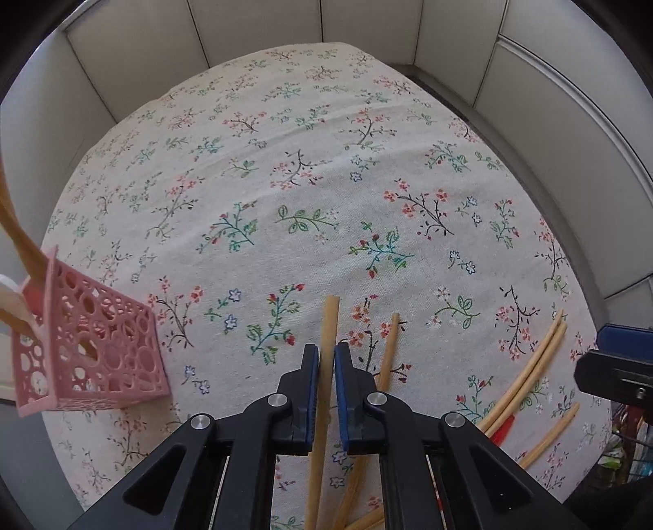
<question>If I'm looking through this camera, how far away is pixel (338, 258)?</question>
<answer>6.7 in.</answer>
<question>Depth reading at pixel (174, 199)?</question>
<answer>7.8 in.</answer>
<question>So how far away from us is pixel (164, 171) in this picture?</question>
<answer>8.5 in.</answer>
